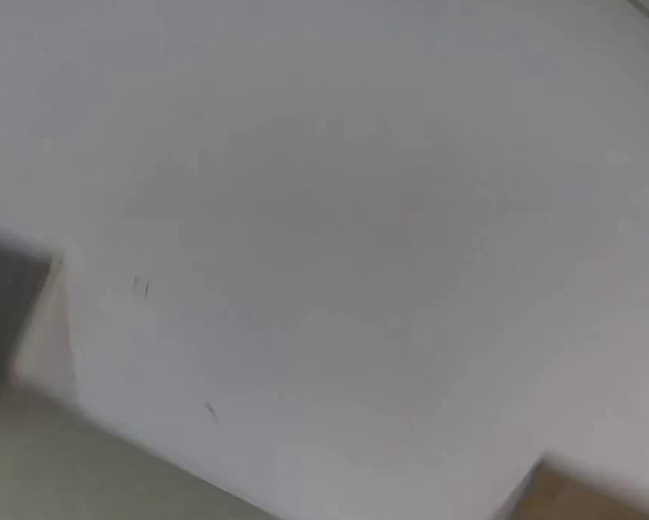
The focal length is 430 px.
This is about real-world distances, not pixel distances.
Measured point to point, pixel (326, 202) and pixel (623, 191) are 1.07 m apart.
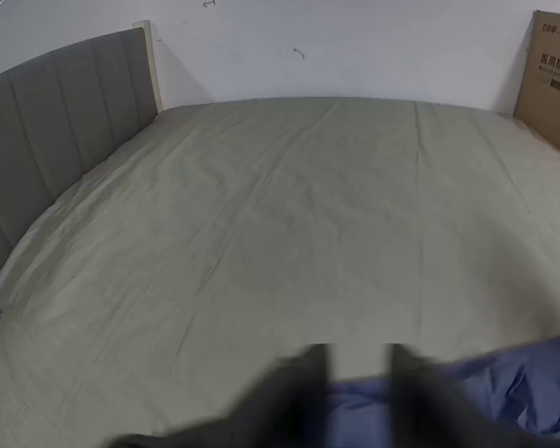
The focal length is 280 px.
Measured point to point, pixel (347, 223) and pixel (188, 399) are 0.31 m apart.
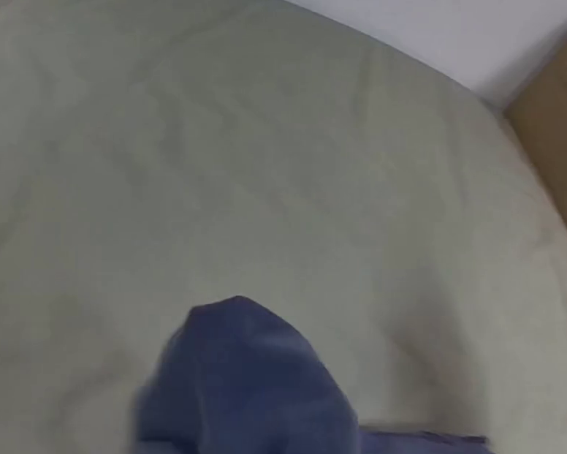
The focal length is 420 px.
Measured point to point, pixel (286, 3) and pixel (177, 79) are 0.56 m apart.
